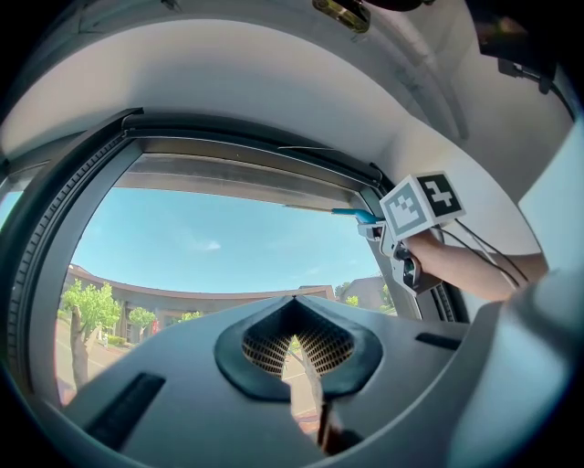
Is the surface at (245, 109) located more distant from the camera compared to the surface at (306, 177)? (yes/no)
No

What's the z-distance of the surface at (285, 118) from the camera?
34.7 centimeters

The surface at (285, 118) is how far from the surface at (245, 109)?
12.1 centimeters

How far away does the surface at (281, 134) sit from the point where this was shot?
30.5 centimeters

The surface at (366, 232) vs the surface at (348, 127): is the first one nearer the camera? (yes/no)
Yes

Find the depth of the surface at (206, 215).
35.1 centimeters

